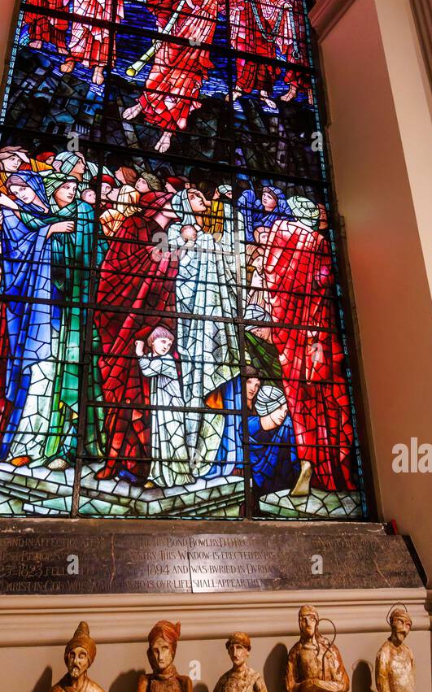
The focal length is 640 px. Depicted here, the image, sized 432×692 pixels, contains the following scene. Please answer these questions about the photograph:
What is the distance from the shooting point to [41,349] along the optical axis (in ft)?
12.1

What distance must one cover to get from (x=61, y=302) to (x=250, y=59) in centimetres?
277

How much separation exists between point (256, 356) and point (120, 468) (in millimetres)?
1128

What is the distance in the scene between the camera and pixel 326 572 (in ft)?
11.3

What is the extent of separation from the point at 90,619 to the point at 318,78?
444 cm

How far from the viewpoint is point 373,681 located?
3252 millimetres

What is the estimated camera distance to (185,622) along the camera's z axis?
9.88 ft

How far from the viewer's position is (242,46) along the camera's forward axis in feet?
17.0

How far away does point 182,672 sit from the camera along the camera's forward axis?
296 centimetres

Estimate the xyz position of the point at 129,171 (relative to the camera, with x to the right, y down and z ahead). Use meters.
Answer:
(-0.59, -1.21, 4.31)

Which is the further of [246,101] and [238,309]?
[246,101]

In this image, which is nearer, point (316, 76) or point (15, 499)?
point (15, 499)

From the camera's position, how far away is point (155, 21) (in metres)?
4.94

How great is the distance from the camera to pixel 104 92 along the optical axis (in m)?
4.46

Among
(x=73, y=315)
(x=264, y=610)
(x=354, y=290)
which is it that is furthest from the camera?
(x=354, y=290)

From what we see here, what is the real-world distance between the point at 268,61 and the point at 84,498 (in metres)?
3.76

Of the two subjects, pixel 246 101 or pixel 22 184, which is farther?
pixel 246 101

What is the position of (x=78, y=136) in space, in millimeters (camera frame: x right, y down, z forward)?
(-931, -1423, 4201)

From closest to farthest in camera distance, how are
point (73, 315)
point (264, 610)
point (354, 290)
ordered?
point (264, 610), point (73, 315), point (354, 290)

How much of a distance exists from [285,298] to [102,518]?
1.88 m

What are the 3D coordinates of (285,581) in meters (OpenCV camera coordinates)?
(0.34, 1.16, 3.32)

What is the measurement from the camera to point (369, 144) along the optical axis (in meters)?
4.47

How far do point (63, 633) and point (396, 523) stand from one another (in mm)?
2029
